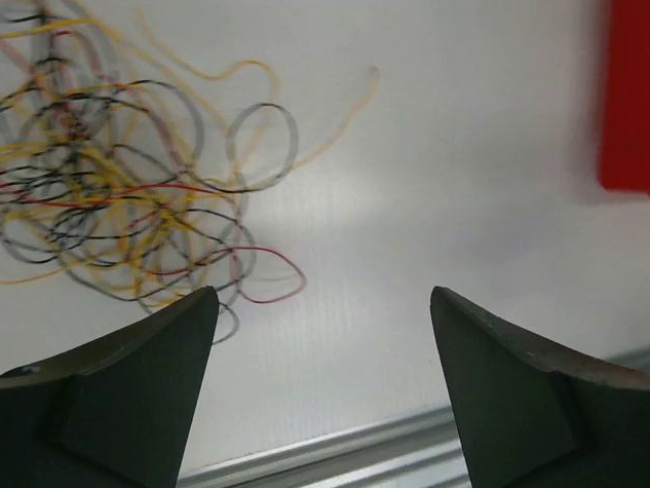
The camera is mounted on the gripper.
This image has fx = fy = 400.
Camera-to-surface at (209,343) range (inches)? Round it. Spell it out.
six inches

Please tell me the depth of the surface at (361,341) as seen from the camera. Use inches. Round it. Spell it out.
twelve inches

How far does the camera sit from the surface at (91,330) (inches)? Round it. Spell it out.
ten inches

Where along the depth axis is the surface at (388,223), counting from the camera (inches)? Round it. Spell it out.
twelve inches

